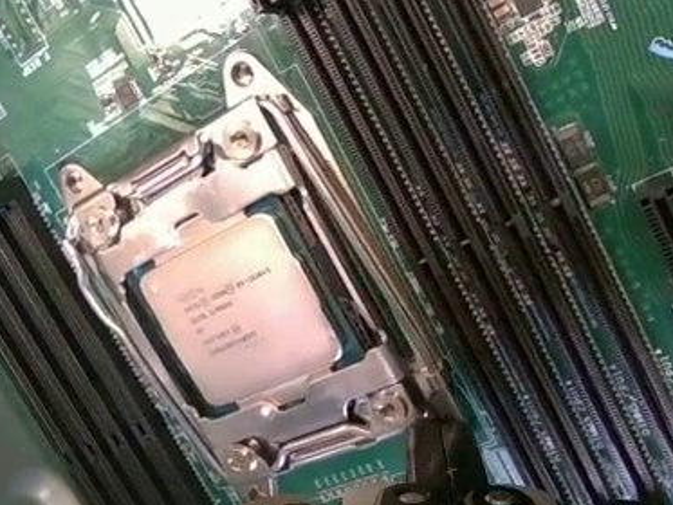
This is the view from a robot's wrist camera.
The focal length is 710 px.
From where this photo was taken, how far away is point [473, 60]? Point [473, 60] sits 13.6 cm from the camera.
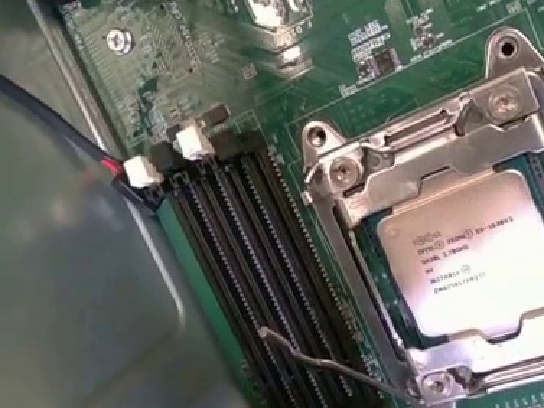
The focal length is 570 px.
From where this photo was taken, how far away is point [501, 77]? Point [501, 77] sits 14.3 cm from the camera.
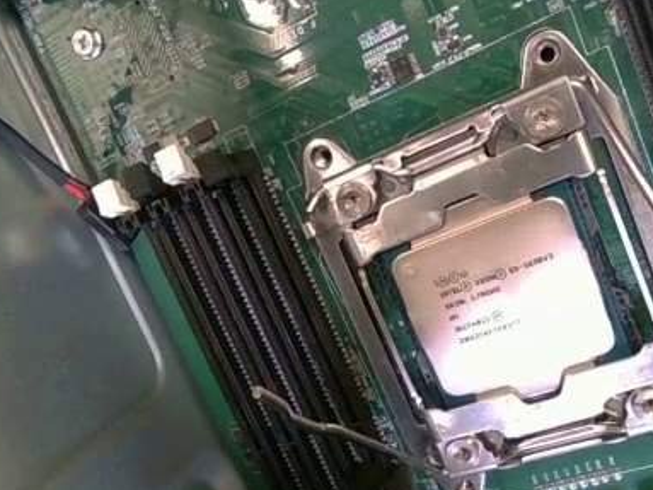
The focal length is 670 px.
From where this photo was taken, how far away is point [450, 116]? Point [450, 116] sits 15.9 cm from the camera.
